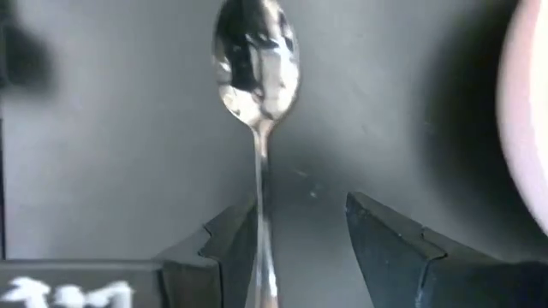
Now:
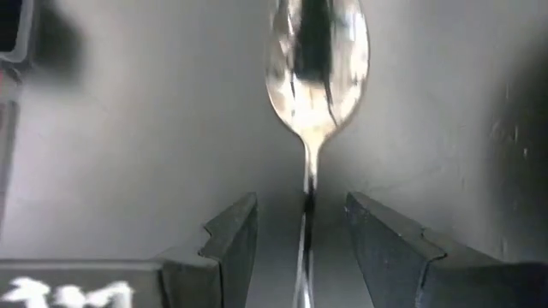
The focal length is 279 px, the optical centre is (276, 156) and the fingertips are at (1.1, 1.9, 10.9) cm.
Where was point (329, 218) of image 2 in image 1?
[283, 198]
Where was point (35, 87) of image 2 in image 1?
[13, 102]
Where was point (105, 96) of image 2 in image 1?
[78, 104]
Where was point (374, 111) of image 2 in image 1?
[312, 100]
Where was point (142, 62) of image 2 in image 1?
[106, 71]
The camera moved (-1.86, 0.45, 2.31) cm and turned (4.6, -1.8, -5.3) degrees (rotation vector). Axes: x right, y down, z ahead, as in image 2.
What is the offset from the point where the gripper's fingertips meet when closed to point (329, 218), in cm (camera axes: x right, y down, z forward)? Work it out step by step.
In image 1: (283, 198)
Lens distortion: small
Without the rotation = (283, 198) rotated by (-4.6, 1.8, 5.3) degrees = (287, 222)
Shift in x = 287 - 329 = -42 px
Pixels from centre = 287 - 276 = 11 px
Depth = (focal length * move right - pixels from centre * move ahead) / shift = (279 * (-1.86) - 11 * 2.31) / (-42) = (-518.94 - 25.41) / (-42) = -544.35 / (-42) = 13.0 cm
Right of the camera = (x - centre x) * depth / focal length = (329 - 276) * 13.0 / 279 = 2.5 cm
Down from the camera = (y - centre y) * depth / focal length = (218 - 156) * 13.0 / 279 = 2.9 cm
Offset = (right, down, depth) - fingertips = (2.5, 2.9, 13.0) - (1.1, 1.9, 10.9) = (1.4, 1.0, 2.1) cm
If I closed now, would that point be between the fingertips? no
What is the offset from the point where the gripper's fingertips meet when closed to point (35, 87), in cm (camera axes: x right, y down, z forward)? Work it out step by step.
In image 1: (13, 102)
Lens distortion: small
Without the rotation = (13, 102) rotated by (-4.6, 1.8, 5.3) degrees = (38, 104)
Shift in y = 104 - 87 = 17 px
Pixels from centre = 104 - 156 = -52 px
Depth = (focal length * move down - pixels from centre * move ahead) / shift = (279 * 0.45 - (-52) * 2.31) / 17 = (125.55 - (-120.12)) / 17 = 245.67 / 17 = 14.5 cm
Right of the camera ~ -12.7 cm
Down from the camera ~ -3.6 cm
Offset = (right, down, depth) - fingertips = (-12.7, -3.6, 14.5) - (1.1, 1.9, 10.9) = (-13.8, -5.5, 3.6) cm
If I closed now, would that point be between the fingertips? no
